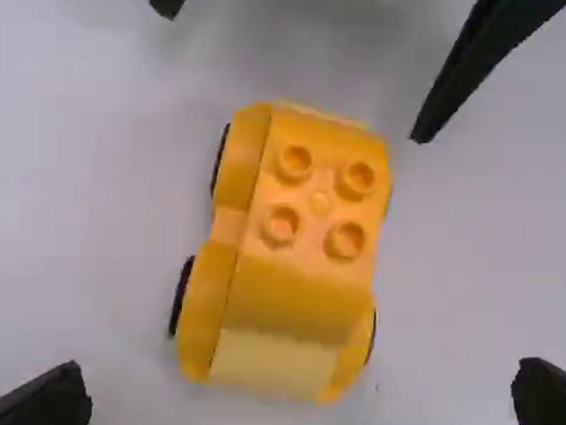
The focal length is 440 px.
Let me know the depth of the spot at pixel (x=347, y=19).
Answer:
About 20.1 centimeters.
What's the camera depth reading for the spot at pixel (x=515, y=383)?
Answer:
About 9.2 centimeters.
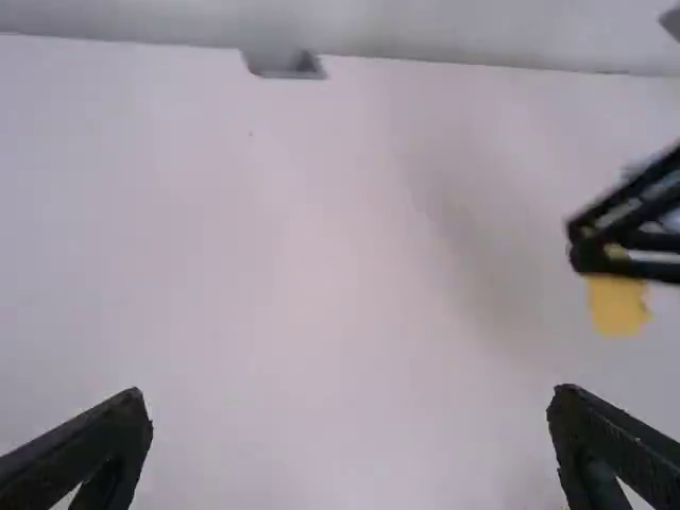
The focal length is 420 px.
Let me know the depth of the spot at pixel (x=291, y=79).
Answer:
About 33.0 centimeters.
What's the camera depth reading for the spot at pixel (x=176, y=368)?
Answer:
About 19.5 centimeters.
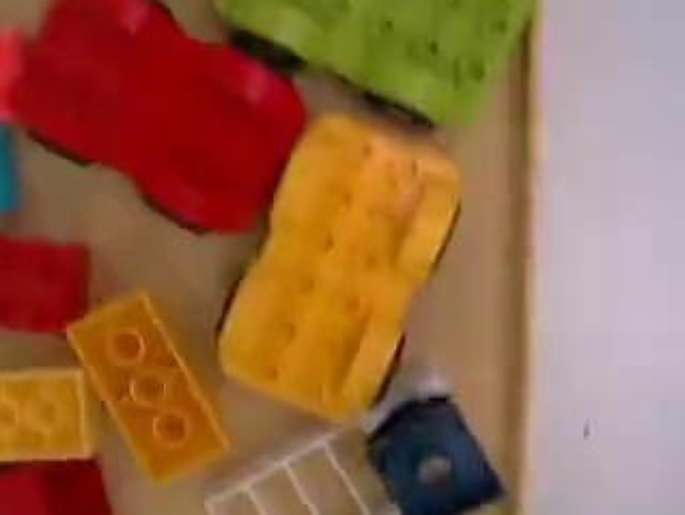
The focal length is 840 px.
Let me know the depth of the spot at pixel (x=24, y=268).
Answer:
About 29.4 centimeters.
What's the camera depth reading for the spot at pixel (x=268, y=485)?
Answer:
About 30.9 centimeters.
